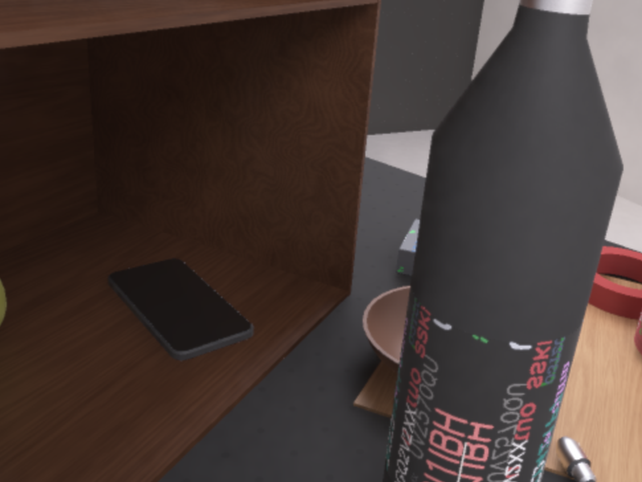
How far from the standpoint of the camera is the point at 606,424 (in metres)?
0.478

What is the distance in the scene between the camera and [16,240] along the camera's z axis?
0.661 m

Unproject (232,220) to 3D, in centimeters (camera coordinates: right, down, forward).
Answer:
(-8.5, -2.0, 65.9)

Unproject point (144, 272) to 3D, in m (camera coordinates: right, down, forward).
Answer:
(-0.156, 0.027, 0.616)

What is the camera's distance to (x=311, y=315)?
58.2cm

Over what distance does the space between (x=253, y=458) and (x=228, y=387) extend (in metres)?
0.068

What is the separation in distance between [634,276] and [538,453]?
426mm

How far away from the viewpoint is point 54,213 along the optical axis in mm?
692

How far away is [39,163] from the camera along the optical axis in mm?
658

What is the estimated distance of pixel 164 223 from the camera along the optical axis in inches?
27.68

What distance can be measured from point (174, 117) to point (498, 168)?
44.6 centimetres

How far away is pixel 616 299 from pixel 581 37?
41.4 cm

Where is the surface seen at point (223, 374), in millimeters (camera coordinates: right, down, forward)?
(-71, 98, 504)

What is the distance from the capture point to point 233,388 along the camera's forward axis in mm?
490

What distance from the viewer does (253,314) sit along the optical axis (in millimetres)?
579

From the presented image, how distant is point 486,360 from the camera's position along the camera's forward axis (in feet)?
0.984
